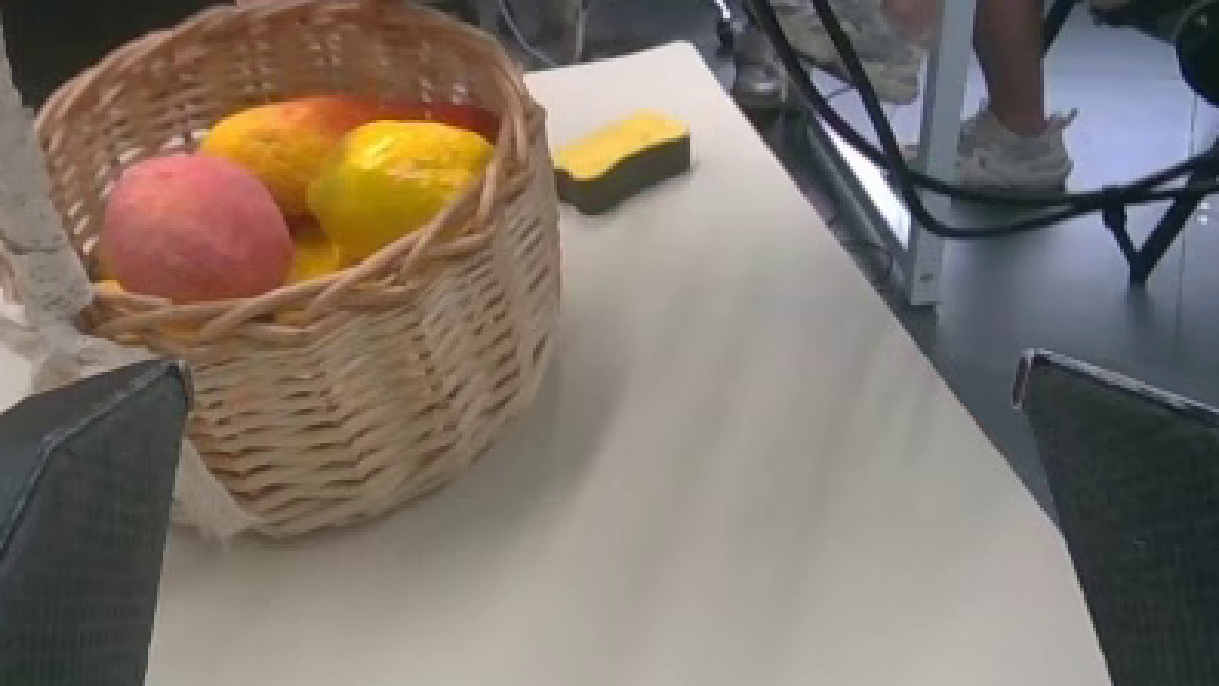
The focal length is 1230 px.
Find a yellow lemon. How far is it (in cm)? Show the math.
Pixel: (395, 173)
Edges: (318, 220), (466, 132)
Apparent size = sqrt((466 - 318)^2 + (220 - 132)^2) = 172 px
Real size ≈ 6.2 cm
Distance from the camera = focal length * real size / apparent size = 1230 * 6.2 / 172 = 44.3 cm
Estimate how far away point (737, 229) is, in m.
0.582
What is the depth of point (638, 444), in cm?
45.4
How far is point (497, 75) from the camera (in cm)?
43.6
